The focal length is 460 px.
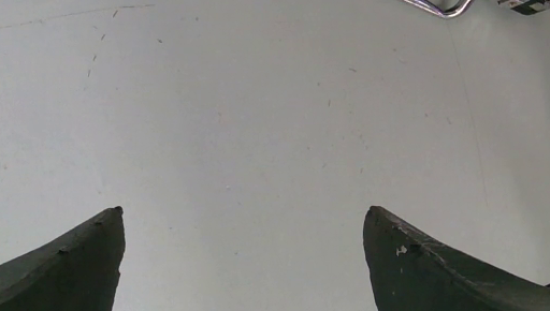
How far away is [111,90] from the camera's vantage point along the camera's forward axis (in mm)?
305

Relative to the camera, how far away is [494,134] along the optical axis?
45.9 cm

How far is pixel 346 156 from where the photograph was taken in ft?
1.258

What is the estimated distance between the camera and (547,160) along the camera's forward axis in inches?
19.29

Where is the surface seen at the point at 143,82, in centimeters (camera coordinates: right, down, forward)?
(-9.1, -5.1, 31.5)

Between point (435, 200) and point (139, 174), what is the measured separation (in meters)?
0.262

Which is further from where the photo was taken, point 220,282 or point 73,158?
point 220,282

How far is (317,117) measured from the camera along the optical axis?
374mm

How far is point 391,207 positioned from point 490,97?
0.526 ft

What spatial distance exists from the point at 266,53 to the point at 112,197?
158mm

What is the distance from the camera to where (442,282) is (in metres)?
0.091

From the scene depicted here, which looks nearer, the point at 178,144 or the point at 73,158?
the point at 73,158

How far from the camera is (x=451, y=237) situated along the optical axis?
42.8 cm

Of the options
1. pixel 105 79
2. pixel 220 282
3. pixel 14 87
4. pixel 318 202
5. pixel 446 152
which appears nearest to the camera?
pixel 14 87

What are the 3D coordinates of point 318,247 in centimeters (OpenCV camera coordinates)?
(3.4, 7.3, 36.7)

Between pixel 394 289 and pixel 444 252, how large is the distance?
21 millimetres

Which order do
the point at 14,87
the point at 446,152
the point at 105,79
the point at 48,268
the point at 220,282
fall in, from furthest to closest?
1. the point at 446,152
2. the point at 220,282
3. the point at 105,79
4. the point at 14,87
5. the point at 48,268

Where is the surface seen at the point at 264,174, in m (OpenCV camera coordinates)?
(-0.008, 0.014, 0.351)

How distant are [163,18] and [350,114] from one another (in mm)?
167

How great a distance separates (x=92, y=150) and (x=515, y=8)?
1.364 ft

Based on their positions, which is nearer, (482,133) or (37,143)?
(37,143)

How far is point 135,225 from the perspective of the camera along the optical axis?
307 millimetres

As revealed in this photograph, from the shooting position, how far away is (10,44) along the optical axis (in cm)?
28.0
